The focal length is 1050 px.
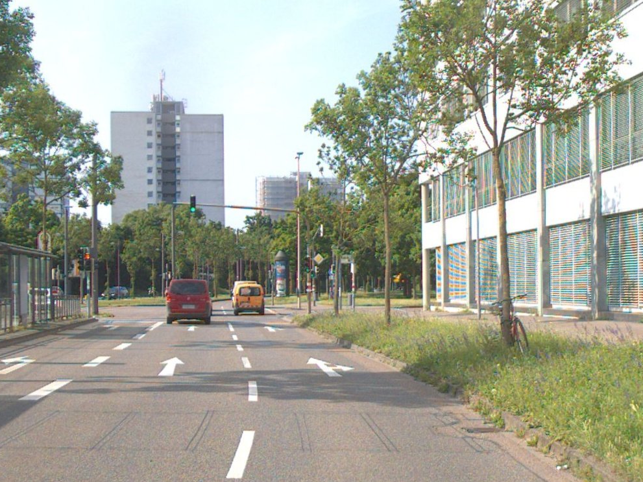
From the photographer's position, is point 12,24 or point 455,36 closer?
point 455,36

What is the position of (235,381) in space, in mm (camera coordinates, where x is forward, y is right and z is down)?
(17625, -1453, 2247)

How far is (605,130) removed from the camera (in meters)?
31.7

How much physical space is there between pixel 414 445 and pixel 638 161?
20.4 meters

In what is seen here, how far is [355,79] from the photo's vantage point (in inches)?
1185

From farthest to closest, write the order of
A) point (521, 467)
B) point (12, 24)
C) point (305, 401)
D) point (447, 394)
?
point (12, 24) → point (447, 394) → point (305, 401) → point (521, 467)

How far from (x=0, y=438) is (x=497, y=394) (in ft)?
19.8

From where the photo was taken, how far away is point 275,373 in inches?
751

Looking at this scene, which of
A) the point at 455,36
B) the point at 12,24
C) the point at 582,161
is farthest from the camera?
the point at 582,161

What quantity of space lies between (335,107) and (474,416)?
18.7 metres

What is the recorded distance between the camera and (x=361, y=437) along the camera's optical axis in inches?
434

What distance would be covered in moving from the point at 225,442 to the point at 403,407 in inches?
155

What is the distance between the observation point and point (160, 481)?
8.44 m

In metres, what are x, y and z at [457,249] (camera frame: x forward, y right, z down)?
(51.54, 6.70, 0.41)

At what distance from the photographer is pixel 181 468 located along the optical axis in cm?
906

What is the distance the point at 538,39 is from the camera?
1774 centimetres

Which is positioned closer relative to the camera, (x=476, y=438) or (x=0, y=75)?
(x=476, y=438)

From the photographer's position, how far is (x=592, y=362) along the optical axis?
14.2 meters

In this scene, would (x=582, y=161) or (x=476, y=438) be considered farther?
(x=582, y=161)

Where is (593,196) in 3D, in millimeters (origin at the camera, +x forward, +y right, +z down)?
(31984, 8338, -1309)

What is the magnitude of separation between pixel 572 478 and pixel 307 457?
2478mm

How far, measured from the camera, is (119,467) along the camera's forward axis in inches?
359

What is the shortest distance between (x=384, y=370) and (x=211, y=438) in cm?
940
